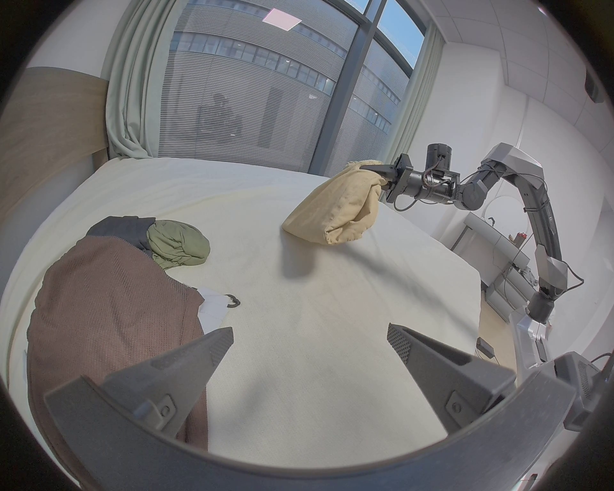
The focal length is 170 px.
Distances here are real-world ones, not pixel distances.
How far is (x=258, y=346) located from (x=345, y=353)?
0.130 meters

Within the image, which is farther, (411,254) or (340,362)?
(411,254)

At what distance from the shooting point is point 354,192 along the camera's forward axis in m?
0.265

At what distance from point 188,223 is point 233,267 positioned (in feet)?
0.589

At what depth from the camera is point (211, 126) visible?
2.864 ft

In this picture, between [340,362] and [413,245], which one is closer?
[340,362]

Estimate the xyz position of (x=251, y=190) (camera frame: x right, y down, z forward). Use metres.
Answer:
(-0.225, -0.222, 0.610)

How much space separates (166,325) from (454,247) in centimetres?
271.1

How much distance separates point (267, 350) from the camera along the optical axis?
196 mm

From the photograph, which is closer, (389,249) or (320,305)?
(320,305)

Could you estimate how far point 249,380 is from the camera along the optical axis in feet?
0.518

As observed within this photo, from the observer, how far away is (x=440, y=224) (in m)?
1.625

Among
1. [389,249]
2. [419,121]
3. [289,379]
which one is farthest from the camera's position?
[419,121]

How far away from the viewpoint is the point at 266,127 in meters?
1.084

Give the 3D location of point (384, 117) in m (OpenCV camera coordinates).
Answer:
(0.828, -1.405, 1.415)

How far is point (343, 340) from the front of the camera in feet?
0.789

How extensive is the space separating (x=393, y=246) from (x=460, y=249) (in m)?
2.199

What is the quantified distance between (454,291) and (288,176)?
3.510 feet

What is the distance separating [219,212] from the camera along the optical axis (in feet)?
1.369

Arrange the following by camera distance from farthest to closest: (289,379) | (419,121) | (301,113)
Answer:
(419,121)
(301,113)
(289,379)

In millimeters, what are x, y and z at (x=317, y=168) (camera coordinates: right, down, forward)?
(79, -720, 1438)

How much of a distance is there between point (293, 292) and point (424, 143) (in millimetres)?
2225

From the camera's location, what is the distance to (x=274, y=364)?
18.4 cm
